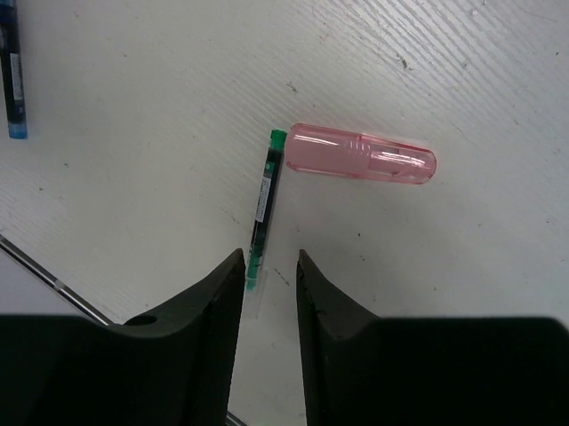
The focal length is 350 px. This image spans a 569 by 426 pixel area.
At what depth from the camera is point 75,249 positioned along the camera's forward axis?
0.927ft

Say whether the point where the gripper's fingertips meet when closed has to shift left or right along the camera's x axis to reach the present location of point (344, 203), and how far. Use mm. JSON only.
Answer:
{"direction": "right", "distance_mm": 44}

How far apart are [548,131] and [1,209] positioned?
39.0 centimetres

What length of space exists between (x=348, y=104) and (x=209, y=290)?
0.474 feet

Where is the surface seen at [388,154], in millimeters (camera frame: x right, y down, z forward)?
(58, -35, 194)

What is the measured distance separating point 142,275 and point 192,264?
0.047 meters

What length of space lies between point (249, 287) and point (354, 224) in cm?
8.9

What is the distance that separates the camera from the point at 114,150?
24.3 cm

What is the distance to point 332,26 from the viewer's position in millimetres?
187

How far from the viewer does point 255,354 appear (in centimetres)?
28.0

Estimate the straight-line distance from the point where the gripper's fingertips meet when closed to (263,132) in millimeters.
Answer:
96

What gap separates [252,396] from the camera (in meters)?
0.297

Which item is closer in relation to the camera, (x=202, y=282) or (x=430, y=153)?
(x=202, y=282)

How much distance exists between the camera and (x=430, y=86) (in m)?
0.187

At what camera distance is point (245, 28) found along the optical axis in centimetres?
19.7

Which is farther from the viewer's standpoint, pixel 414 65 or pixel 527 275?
pixel 527 275

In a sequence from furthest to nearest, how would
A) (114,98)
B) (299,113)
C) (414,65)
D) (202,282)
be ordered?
(114,98) → (299,113) → (414,65) → (202,282)

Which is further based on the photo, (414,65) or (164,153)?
(164,153)

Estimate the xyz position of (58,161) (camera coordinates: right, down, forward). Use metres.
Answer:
(-0.168, -0.043, 0.256)

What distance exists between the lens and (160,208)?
0.251 m

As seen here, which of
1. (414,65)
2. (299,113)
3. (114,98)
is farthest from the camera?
(114,98)

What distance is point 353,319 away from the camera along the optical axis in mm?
78

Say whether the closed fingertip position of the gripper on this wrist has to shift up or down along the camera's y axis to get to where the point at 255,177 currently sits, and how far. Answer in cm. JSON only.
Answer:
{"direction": "up", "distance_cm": 4.3}

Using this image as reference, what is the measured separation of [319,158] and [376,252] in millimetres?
74

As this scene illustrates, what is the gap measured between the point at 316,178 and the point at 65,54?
7.22 inches

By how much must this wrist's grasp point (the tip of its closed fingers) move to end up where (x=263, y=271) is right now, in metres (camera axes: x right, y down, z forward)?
(-0.009, 0.021, 0.101)

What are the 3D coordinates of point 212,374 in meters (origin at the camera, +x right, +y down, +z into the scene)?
(-0.017, 0.037, 0.082)
